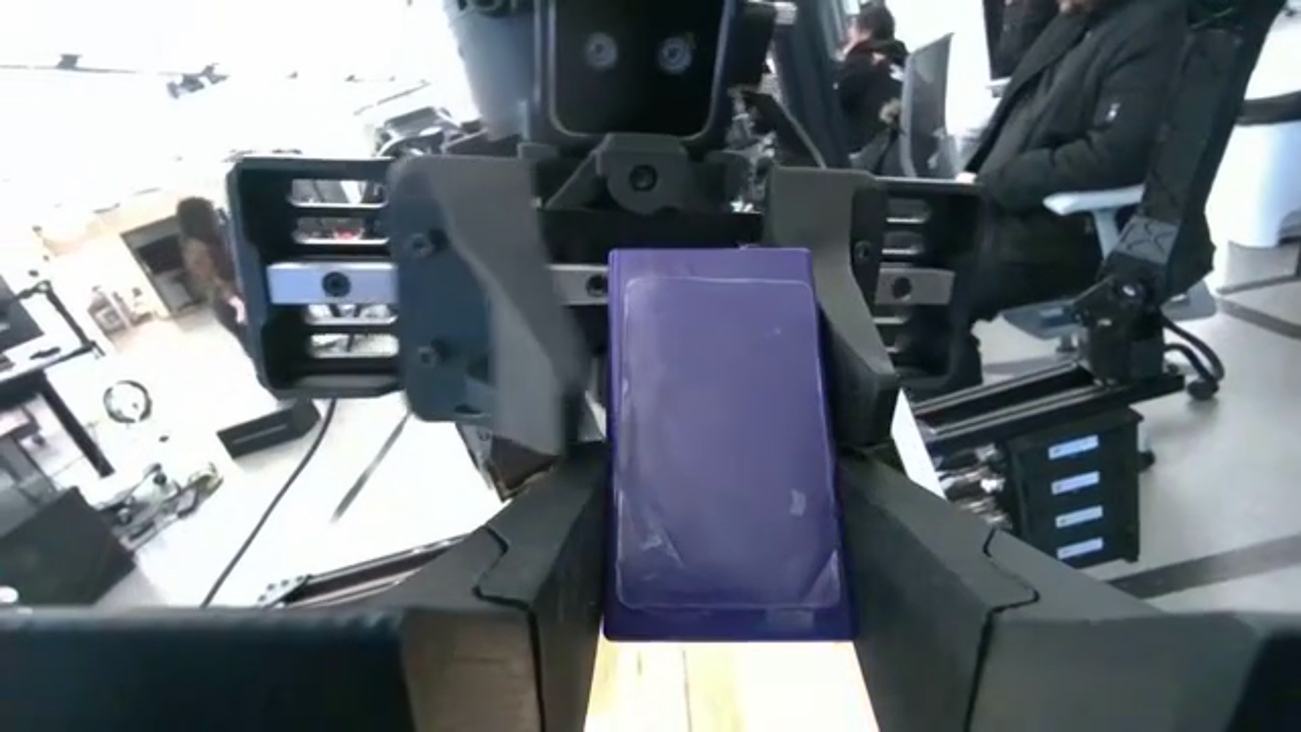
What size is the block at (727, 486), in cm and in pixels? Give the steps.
Physical span ≈ 6.0 cm
Opposite edges: (727, 251), (727, 639)
Apparent span = 639 - 251 = 388 px
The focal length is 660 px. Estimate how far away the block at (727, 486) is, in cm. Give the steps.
Depth = focal length · physical span / apparent span = 660 · 6.0 / 388 = 10.2 cm
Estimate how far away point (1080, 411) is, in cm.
64.1
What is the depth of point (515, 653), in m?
0.060
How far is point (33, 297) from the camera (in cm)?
344.1
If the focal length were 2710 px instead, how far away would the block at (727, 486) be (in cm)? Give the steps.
Depth = focal length · physical span / apparent span = 2710 · 6.0 / 388 = 41.9 cm
